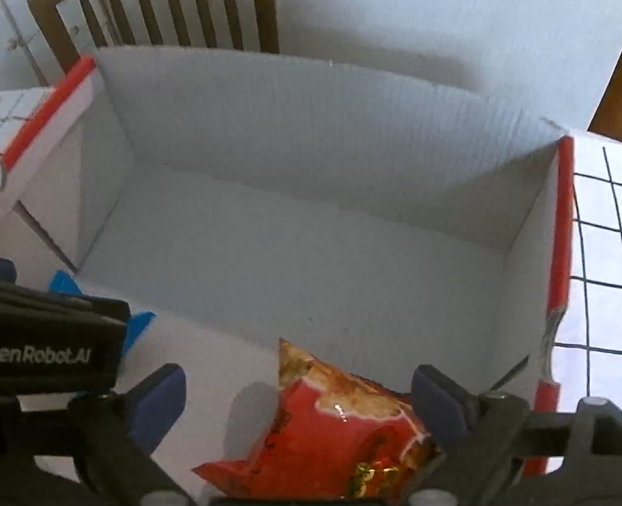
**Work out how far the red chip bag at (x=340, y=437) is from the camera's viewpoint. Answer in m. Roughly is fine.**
0.17 meters.

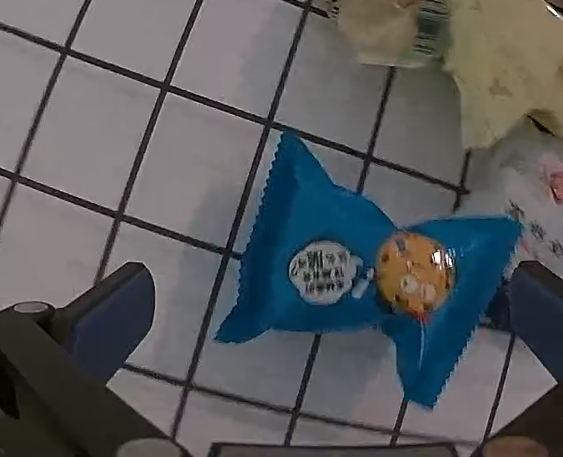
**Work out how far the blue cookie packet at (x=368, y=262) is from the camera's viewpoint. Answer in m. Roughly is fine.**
0.18 meters.

